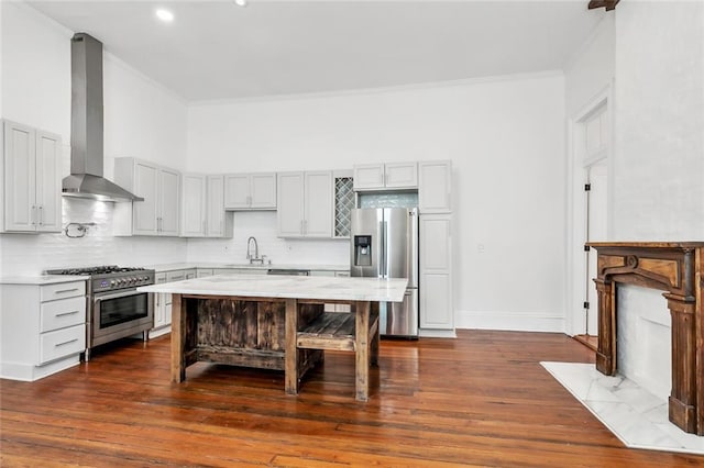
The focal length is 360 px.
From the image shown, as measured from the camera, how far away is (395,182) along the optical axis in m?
4.66

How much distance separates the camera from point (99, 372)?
3.21m

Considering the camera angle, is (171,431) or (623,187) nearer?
(171,431)

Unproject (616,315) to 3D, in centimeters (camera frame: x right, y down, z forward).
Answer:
(234, 73, 315)

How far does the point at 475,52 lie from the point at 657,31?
6.17 feet

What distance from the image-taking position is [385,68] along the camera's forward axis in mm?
4621

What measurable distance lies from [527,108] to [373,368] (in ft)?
13.1

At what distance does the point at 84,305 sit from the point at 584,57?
6.01 m

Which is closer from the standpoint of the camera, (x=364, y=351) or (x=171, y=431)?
(x=171, y=431)

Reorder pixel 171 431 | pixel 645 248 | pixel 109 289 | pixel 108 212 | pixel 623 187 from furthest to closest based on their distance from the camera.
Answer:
pixel 108 212 > pixel 109 289 > pixel 623 187 > pixel 645 248 > pixel 171 431

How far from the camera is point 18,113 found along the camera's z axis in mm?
3383

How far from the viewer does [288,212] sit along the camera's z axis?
5.12 meters

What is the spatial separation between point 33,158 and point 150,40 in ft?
5.86

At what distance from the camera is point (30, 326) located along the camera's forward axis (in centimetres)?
307

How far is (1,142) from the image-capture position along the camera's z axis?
9.84 ft

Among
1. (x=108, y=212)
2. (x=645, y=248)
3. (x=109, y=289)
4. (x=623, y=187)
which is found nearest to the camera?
(x=645, y=248)

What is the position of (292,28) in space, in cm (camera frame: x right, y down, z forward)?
(-63, -217, 374)

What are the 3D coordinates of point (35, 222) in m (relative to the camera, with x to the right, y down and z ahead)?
(-2.91, -0.11, 3.27)

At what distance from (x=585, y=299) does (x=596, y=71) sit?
2.62 meters

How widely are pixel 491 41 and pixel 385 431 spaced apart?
4067mm

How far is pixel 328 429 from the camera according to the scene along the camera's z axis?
7.38 ft

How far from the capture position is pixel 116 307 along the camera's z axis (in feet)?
12.5

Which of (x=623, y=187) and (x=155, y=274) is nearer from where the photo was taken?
(x=623, y=187)
